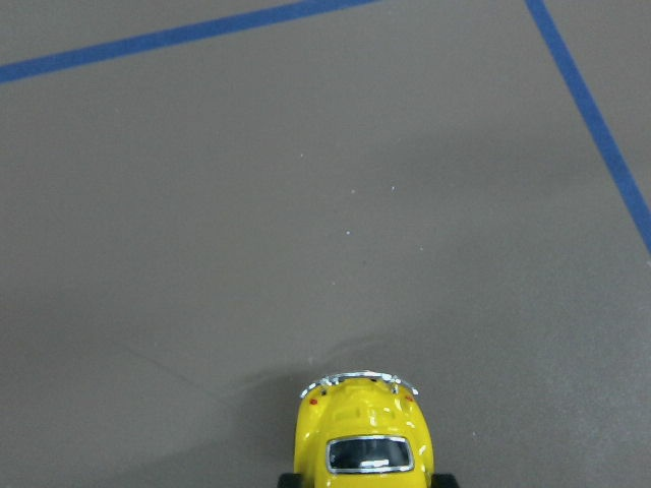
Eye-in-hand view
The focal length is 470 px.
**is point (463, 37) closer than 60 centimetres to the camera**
Yes.

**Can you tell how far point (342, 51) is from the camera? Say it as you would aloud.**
Twenty-five centimetres.

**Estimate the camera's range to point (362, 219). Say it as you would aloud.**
Twenty-two centimetres.

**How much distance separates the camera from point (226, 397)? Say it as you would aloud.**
Twenty centimetres.

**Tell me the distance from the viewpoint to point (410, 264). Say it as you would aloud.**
Twenty-two centimetres.

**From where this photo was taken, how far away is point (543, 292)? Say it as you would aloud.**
Twenty-two centimetres.

